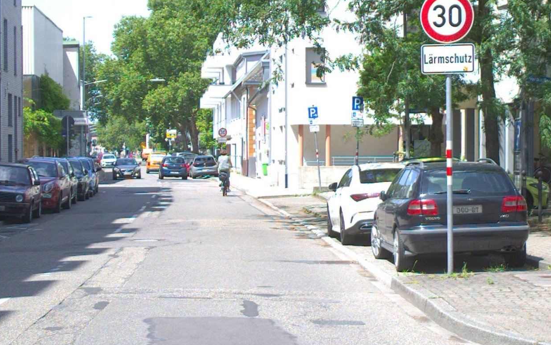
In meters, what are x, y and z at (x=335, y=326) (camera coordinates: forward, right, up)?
(13.76, 0.54, -1.38)

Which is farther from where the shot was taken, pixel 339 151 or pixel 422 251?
pixel 339 151

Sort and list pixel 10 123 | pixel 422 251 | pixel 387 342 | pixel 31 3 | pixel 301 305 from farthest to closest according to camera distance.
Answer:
pixel 31 3
pixel 10 123
pixel 422 251
pixel 301 305
pixel 387 342

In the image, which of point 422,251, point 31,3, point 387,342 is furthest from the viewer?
point 31,3

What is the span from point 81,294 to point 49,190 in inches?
841

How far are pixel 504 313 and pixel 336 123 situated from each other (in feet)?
167

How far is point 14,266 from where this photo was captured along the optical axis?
70.6 ft

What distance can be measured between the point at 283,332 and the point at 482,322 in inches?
71.3

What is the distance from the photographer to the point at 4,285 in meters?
18.2

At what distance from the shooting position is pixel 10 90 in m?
56.5

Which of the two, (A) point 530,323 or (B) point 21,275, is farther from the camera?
(B) point 21,275

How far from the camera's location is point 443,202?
1929 cm

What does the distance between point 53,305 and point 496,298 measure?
4440mm

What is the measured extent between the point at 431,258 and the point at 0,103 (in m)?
34.4

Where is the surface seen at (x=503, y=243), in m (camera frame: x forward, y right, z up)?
(19.19, 2.88, -0.89)

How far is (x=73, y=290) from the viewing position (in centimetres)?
1722

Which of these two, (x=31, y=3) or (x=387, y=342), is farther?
(x=31, y=3)

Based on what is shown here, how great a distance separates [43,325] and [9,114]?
43846 mm

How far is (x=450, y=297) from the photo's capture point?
50.5 feet

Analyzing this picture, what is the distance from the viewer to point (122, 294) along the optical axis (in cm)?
1656

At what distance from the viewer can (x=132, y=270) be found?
65.7 feet

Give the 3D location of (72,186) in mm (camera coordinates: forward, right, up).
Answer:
(42022, -5630, -377)

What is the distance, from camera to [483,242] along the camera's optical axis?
19.2 metres
